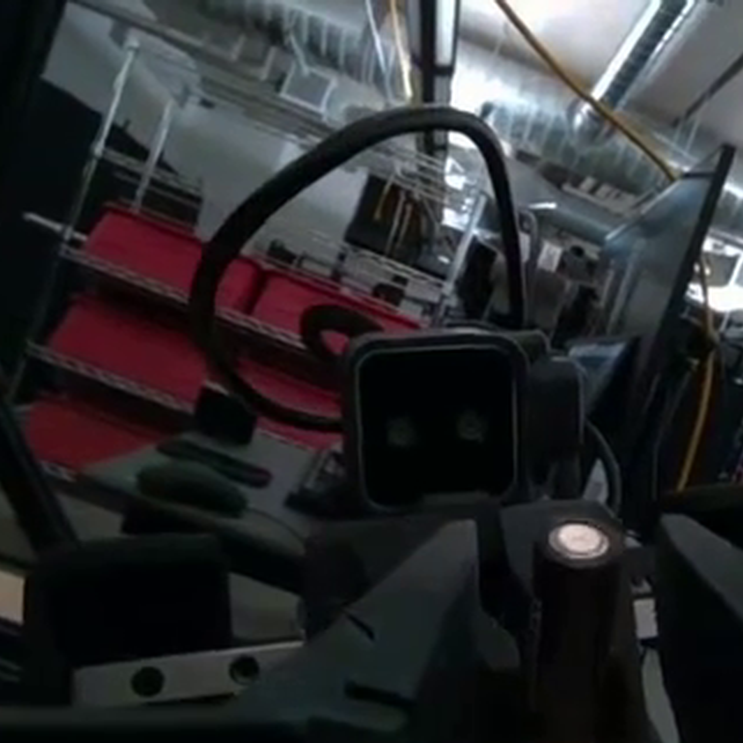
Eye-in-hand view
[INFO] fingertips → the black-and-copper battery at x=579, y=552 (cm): 1.2
